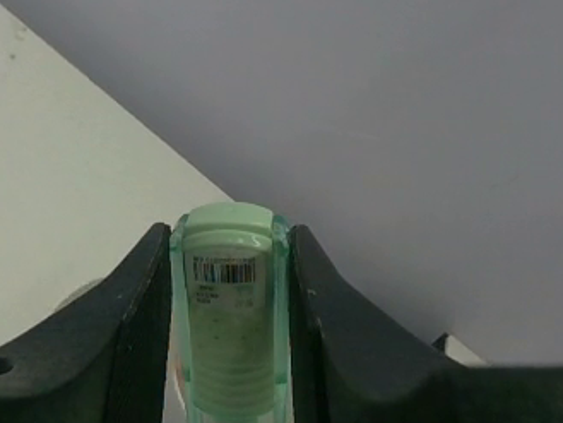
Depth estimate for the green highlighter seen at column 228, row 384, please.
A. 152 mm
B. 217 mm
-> A.
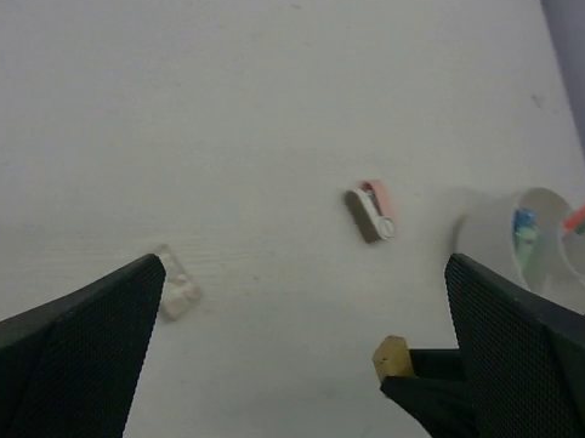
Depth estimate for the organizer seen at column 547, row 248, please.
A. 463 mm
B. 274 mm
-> A.
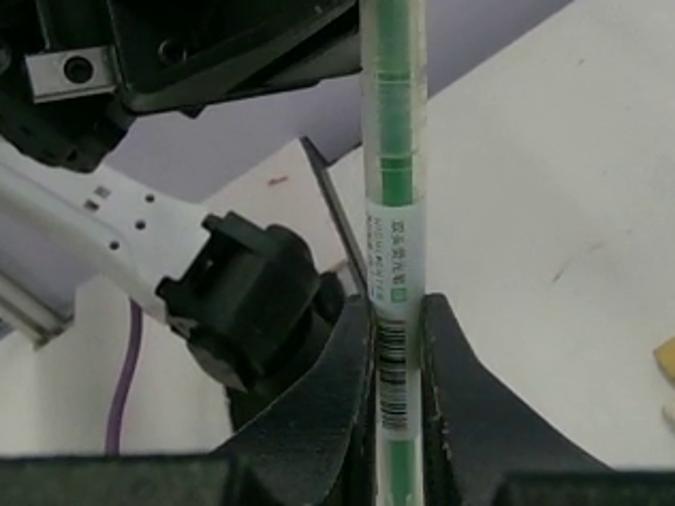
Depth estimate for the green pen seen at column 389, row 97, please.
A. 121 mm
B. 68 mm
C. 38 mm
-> A.
